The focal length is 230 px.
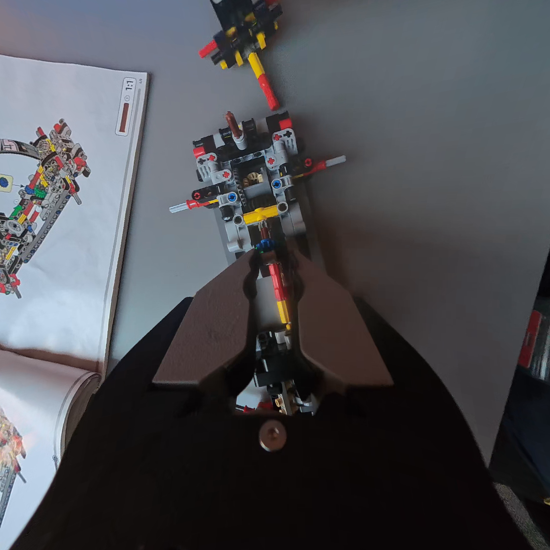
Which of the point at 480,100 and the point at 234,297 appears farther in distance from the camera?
the point at 480,100

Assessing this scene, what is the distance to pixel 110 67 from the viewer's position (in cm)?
19.3

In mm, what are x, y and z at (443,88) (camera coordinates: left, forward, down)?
(-124, 170, -137)

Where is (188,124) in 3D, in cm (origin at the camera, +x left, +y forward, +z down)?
(7.0, 18.8, -12.3)

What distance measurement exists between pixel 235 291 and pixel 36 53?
0.29 metres

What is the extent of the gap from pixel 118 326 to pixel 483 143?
1.055 feet

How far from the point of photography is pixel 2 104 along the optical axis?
199 mm

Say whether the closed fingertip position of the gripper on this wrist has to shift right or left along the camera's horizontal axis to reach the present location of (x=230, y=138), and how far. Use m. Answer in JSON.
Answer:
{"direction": "left", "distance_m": 0.031}

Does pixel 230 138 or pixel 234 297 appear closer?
pixel 234 297

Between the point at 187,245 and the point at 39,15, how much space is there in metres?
0.24

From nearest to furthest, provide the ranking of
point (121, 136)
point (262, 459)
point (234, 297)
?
point (262, 459) → point (234, 297) → point (121, 136)

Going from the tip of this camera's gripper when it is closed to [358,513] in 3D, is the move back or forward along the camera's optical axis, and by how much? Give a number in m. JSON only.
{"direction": "back", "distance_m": 0.112}

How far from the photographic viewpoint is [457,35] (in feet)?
0.55

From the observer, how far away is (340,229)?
180 millimetres

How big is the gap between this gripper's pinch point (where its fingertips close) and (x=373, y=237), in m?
0.08

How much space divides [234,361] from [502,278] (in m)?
0.21

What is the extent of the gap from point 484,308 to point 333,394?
0.587ft

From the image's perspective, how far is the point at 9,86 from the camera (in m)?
0.20

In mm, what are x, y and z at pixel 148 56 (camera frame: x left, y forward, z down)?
(104, 190, -180)

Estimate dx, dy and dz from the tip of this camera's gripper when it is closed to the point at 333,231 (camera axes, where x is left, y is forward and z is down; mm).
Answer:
(-46, 28, -19)

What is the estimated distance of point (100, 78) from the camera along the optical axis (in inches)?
7.52

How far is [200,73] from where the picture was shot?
0.19m

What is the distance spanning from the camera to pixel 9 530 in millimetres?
195

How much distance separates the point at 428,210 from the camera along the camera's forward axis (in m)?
0.17

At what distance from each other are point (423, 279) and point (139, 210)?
9.26 inches

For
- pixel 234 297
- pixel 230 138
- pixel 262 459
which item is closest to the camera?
pixel 262 459
